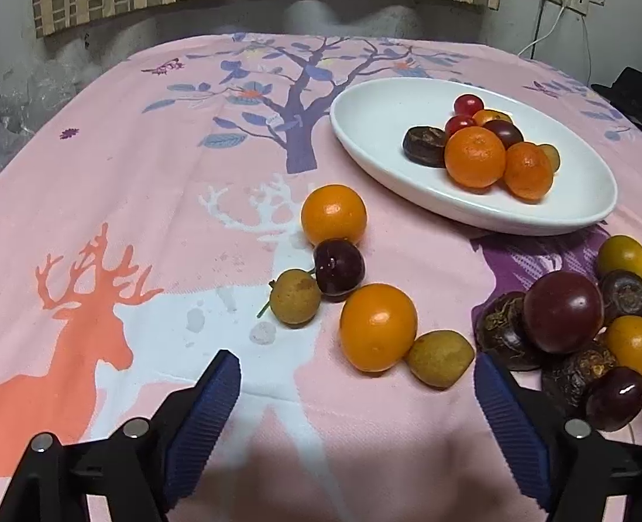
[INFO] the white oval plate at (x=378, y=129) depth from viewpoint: 30.6 cm.
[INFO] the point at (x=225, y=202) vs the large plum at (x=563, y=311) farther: The point at (x=225, y=202).
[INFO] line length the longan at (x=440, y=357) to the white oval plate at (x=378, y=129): 23.0 cm.
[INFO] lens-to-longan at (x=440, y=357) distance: 13.9 cm.
